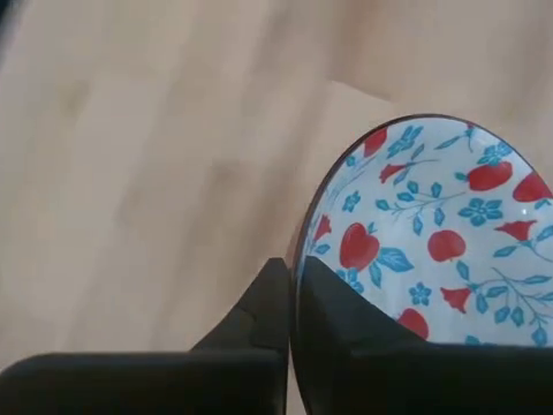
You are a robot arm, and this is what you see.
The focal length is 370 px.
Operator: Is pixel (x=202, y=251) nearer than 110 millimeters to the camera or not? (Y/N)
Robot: N
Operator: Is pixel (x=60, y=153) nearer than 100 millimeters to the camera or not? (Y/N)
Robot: N
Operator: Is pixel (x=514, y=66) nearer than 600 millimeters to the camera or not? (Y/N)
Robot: Y
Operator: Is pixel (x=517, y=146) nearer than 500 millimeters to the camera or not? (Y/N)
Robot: Y
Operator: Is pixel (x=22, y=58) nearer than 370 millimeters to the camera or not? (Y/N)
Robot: Y
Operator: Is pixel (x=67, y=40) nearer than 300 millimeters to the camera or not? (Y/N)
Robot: Y
